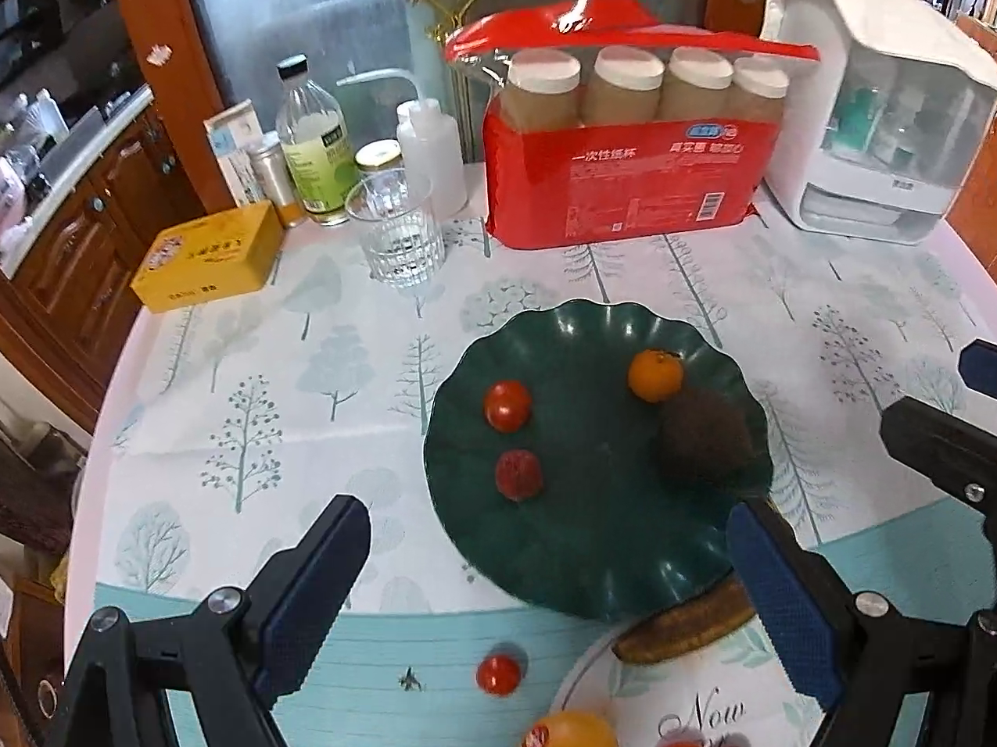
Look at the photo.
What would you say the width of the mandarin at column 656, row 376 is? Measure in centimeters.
4.1 cm.
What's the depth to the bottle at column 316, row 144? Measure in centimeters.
40.8 cm.
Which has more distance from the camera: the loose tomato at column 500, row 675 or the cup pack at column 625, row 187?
The cup pack.
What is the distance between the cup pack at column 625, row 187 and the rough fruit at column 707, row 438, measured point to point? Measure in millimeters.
236 mm.
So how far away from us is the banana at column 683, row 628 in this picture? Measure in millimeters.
244 mm.
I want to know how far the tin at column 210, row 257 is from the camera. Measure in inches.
16.1 in.
